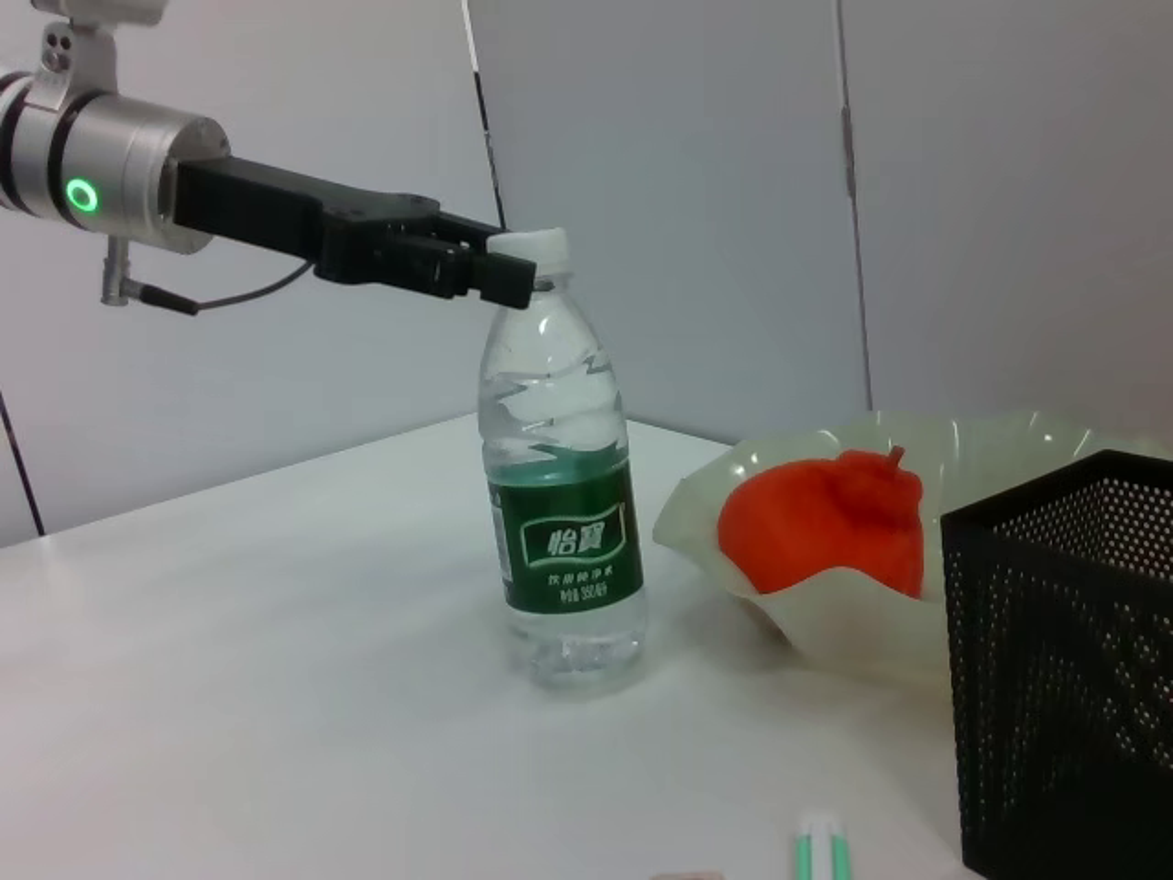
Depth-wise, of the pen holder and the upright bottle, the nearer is the pen holder.
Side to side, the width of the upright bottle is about 6.0 cm.
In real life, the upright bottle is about 18.1 cm long.
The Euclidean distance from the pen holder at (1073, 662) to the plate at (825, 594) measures 13.3 cm.
